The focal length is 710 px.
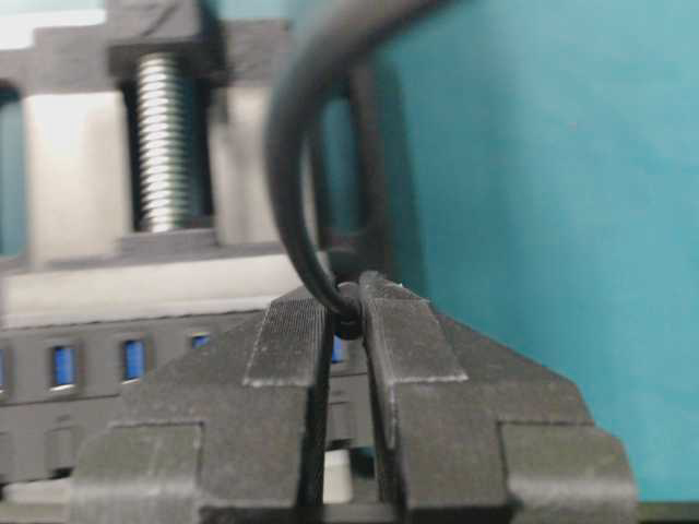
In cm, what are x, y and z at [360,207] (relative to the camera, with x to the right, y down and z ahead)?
(0.6, -2.5, 28.9)

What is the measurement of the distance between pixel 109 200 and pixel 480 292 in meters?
0.147

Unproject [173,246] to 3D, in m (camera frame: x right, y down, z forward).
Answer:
(-0.056, -0.008, 0.230)

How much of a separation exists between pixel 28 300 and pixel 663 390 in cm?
24.2

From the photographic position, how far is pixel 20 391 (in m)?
0.211

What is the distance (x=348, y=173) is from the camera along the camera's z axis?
0.291 m

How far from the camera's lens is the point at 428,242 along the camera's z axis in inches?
11.38

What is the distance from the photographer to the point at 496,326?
0.287 m

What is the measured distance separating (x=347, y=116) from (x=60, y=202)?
118 millimetres

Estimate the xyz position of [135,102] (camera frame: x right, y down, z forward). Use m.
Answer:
(-0.078, -0.063, 0.265)

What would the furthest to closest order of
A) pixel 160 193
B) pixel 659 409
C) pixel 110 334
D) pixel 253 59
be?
pixel 659 409 > pixel 253 59 > pixel 160 193 > pixel 110 334

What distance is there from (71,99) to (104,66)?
1.7 centimetres

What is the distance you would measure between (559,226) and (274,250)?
5.14 inches

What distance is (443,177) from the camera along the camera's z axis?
0.963 feet

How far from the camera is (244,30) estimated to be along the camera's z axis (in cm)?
26.5

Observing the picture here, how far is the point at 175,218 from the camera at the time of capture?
0.779 ft

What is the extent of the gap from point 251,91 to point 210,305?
0.087m

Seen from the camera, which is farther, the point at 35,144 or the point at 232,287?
the point at 35,144

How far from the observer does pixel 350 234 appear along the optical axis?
276 millimetres

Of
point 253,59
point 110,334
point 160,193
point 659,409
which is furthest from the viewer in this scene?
point 659,409

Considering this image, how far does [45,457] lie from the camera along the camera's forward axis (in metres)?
0.208

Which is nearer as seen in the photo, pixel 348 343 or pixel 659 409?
pixel 348 343

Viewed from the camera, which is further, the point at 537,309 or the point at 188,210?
the point at 537,309
